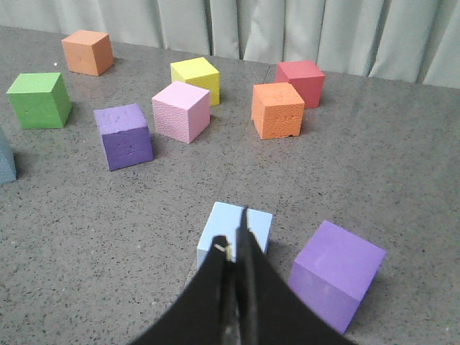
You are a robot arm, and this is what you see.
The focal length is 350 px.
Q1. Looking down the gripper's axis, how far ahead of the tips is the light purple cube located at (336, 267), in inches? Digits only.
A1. 6.0

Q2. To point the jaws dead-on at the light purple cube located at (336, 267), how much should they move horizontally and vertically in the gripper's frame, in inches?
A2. 3.4 to the right and 4.5 down

